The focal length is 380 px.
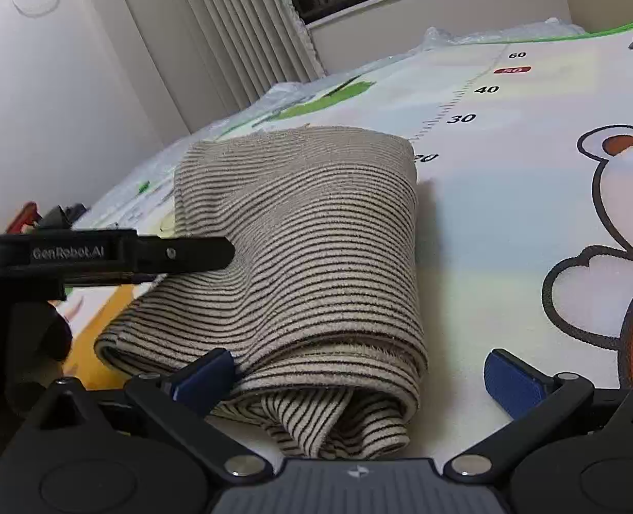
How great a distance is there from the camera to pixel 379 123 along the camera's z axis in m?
0.454

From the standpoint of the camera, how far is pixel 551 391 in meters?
0.079

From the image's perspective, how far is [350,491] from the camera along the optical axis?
2.02 inches

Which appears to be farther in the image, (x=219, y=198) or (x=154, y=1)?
(x=154, y=1)

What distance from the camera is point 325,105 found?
722 mm

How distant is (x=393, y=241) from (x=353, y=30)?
2113 millimetres

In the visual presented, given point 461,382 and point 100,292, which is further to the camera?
point 100,292

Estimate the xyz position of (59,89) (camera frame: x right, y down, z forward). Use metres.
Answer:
(-1.291, -0.813, 1.452)

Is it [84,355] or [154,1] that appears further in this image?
[154,1]

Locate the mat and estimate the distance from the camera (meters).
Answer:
(533, 232), 0.182 meters

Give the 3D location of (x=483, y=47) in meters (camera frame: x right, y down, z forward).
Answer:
(0.320, -0.423, 0.632)

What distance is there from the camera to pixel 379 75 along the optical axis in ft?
2.529

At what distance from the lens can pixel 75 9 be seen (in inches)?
55.81

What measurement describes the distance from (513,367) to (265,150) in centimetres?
17.2

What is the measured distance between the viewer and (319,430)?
109 mm

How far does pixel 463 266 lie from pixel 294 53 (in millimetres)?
2127

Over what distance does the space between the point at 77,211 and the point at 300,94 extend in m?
1.105

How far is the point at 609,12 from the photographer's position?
44.1 cm
